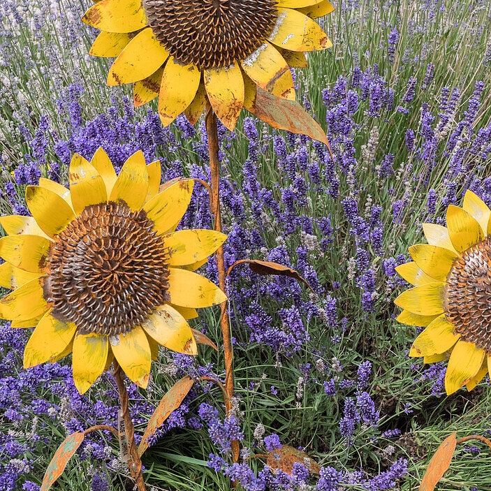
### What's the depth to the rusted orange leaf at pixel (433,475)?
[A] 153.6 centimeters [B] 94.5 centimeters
[B] 94.5 centimeters

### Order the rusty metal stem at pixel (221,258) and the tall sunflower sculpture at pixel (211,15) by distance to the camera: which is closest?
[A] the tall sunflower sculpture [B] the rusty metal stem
[A] the tall sunflower sculpture

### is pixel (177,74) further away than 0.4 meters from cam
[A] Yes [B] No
[A] Yes

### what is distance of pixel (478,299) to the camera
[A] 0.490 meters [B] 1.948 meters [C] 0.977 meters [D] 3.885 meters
[C] 0.977 meters

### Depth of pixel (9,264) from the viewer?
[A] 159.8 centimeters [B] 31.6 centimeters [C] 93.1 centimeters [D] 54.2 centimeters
[C] 93.1 centimeters

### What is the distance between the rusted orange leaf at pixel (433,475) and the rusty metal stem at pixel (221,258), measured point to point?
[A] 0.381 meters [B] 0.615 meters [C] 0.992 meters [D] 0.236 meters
[A] 0.381 meters

